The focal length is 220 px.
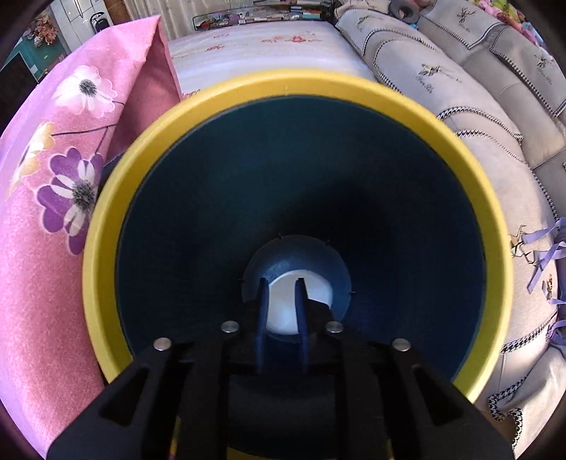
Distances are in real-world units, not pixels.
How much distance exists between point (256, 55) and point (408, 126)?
1.314 metres

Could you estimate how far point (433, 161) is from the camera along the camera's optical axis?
11.1 cm

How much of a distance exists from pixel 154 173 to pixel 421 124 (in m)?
0.168

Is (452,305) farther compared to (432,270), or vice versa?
(432,270)

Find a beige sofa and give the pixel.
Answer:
(495, 106)

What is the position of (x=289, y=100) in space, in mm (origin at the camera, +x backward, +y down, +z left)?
(-124, -86, -6)

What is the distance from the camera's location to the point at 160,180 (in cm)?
11.5

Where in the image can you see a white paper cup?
(311,297)

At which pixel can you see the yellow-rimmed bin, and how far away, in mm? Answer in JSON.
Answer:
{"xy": [106, 226], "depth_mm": 87}

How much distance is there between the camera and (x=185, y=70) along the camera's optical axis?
3.155 ft

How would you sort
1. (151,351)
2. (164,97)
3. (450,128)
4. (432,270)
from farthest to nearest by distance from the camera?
(450,128) → (164,97) → (432,270) → (151,351)

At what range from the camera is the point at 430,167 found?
0.377 ft

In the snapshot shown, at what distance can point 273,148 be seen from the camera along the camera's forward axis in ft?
0.506

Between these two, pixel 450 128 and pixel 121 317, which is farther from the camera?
pixel 450 128

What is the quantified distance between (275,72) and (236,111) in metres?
0.038

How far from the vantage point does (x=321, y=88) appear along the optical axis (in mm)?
118

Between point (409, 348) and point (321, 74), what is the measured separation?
0.157m

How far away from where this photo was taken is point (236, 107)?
120 millimetres

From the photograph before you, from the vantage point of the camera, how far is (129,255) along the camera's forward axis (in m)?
0.101

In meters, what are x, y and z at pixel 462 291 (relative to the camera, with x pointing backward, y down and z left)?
(-0.097, 0.037, -0.114)
